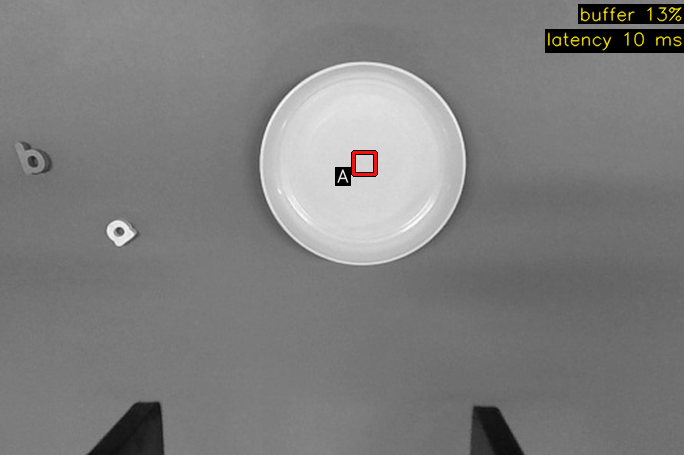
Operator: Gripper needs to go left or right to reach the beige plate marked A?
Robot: Right!
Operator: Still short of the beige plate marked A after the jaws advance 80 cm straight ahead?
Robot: No.
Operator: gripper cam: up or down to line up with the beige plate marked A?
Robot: The answer is up.
